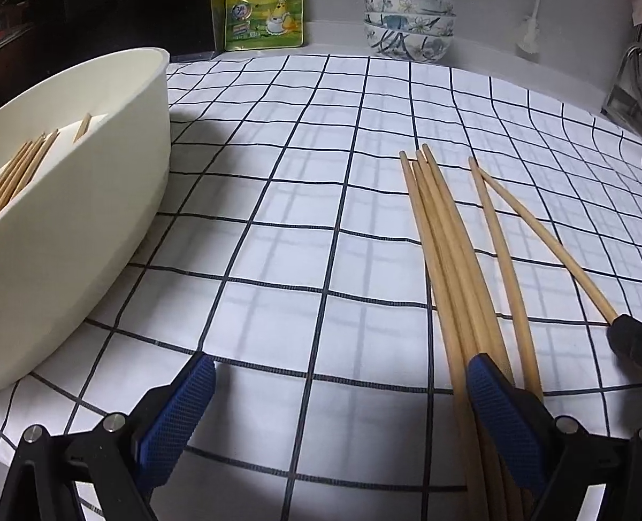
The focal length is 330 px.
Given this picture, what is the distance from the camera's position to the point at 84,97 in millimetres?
220

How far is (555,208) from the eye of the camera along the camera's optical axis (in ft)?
0.618

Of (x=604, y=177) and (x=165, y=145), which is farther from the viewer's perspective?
(x=604, y=177)

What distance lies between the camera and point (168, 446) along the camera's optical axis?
0.238ft

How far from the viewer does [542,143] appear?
0.253 m

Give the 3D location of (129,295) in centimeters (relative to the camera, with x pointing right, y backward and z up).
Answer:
(-9.5, -14.2, -1.7)

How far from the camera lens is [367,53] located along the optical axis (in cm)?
40.4

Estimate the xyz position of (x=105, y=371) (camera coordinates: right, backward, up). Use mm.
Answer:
(-94, -114, -47)

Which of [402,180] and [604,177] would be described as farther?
[604,177]

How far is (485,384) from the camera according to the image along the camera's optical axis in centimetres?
9.3

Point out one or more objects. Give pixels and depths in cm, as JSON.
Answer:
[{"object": "black grid", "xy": [321, 238], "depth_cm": 16.5}, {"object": "single stick", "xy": [505, 270], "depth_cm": 14.9}, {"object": "yellow seasoning pouch", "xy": [265, 0], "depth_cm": 38.1}]

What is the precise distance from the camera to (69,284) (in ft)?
0.342

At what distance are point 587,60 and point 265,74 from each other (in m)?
0.523

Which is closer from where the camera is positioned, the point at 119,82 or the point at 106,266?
the point at 106,266

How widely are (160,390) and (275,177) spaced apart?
0.487 ft

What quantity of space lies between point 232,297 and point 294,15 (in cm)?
46.2

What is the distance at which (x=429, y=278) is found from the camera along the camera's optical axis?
0.489 feet

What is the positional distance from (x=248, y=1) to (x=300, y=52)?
12.8cm
